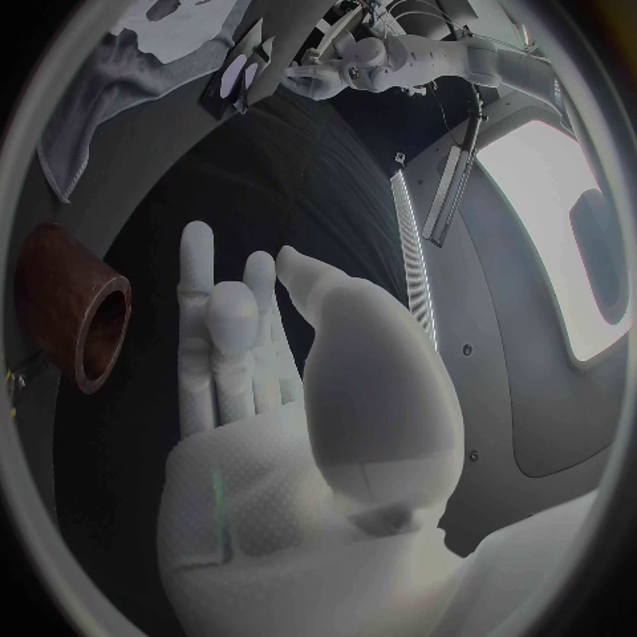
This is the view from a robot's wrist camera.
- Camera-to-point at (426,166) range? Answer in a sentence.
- Measured from the camera, the point at (426,166) is 1.83 metres away.
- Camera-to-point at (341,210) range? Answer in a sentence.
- Measured from the camera, the point at (341,210) is 1.18 metres away.
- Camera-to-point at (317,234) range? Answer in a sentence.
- Measured from the camera, the point at (317,234) is 0.96 metres away.
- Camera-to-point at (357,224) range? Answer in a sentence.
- Measured from the camera, the point at (357,224) is 1.28 metres away.
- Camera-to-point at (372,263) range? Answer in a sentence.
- Measured from the camera, the point at (372,263) is 1.28 metres away.
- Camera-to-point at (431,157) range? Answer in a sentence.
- Measured from the camera, the point at (431,157) is 1.76 metres away.
